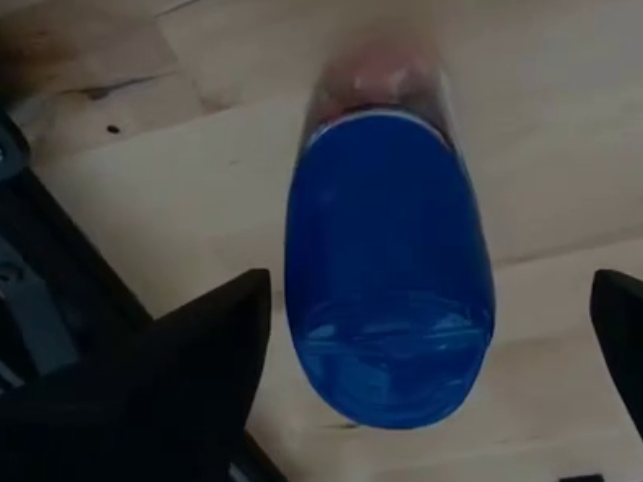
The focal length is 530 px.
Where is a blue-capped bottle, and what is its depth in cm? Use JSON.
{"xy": [390, 273], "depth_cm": 8.9}
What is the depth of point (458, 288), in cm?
9.2
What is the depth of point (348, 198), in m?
0.093
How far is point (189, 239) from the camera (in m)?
0.200
